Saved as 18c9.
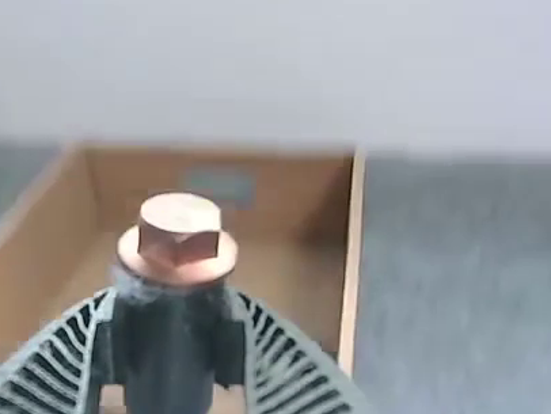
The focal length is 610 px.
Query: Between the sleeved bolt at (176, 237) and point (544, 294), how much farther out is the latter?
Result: Along the optical axis, point (544, 294) is offset behind the sleeved bolt at (176, 237) by 0.272 meters.
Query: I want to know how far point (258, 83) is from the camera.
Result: The z-distance from the camera to point (258, 83) is 0.491 meters.
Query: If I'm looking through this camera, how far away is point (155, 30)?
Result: Point (155, 30) has a depth from the camera of 0.480 meters.
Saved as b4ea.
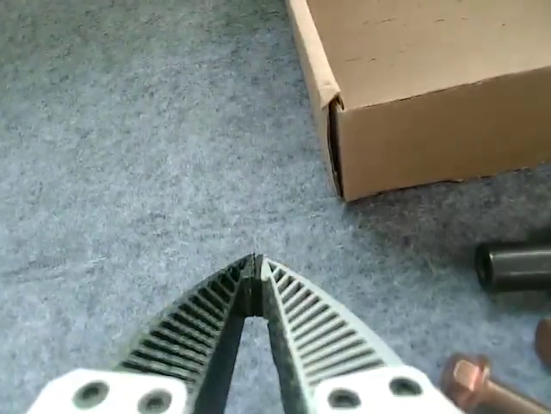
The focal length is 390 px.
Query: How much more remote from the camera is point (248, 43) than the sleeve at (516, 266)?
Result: Subtracting the depth of the sleeve at (516, 266) from that of point (248, 43) gives 0.099 meters.
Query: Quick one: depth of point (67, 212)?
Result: The camera sees point (67, 212) at a depth of 0.198 meters.
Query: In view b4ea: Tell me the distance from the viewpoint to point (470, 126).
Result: The camera is separated from point (470, 126) by 0.129 meters.
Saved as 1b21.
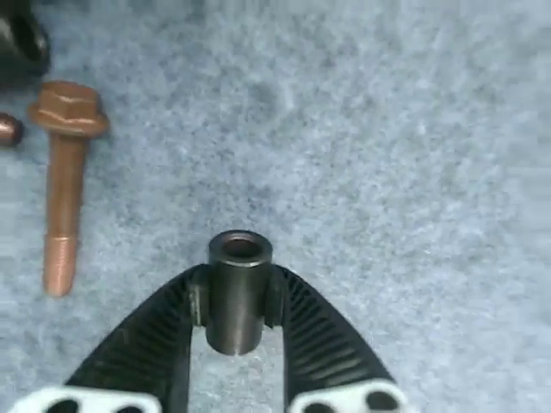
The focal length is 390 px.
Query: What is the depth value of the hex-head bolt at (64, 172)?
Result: The depth of the hex-head bolt at (64, 172) is 0.116 meters.
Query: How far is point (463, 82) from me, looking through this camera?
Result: Point (463, 82) lies at roughly 0.115 meters from the camera.
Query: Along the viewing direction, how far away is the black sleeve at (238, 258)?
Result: The distance from the camera to the black sleeve at (238, 258) is 0.111 meters.
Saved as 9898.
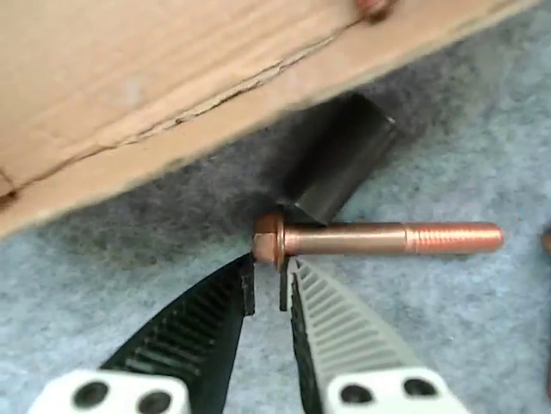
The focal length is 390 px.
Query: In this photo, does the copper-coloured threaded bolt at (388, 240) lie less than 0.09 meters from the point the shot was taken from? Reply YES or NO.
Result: NO
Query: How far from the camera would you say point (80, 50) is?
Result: The depth of point (80, 50) is 0.105 meters.
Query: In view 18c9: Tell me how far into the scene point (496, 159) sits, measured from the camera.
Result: In camera coordinates, point (496, 159) has a depth of 0.504 meters.
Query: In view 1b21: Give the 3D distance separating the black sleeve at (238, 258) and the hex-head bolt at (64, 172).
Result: Between the black sleeve at (238, 258) and the hex-head bolt at (64, 172), the distance is 0.058 meters.
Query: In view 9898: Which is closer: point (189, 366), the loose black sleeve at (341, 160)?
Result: Between point (189, 366) and the loose black sleeve at (341, 160), the lens is nearest to point (189, 366).
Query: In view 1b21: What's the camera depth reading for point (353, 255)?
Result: The distance from the camera to point (353, 255) is 0.141 meters.
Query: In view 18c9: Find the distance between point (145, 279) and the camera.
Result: Seen from the camera, point (145, 279) lies at a depth of 0.108 meters.
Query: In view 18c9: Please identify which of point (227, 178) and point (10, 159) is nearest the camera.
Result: When point (227, 178) and point (10, 159) are compared by distance to the camera, the closer is point (227, 178).
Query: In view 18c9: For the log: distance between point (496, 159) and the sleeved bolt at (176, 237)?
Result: The distance from point (496, 159) to the sleeved bolt at (176, 237) is 0.443 meters.
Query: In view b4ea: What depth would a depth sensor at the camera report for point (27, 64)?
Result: The camera sees point (27, 64) at a depth of 0.267 meters.
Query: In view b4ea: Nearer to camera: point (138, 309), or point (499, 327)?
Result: In the comparison between point (138, 309) and point (499, 327), the closer to the camera is point (499, 327).
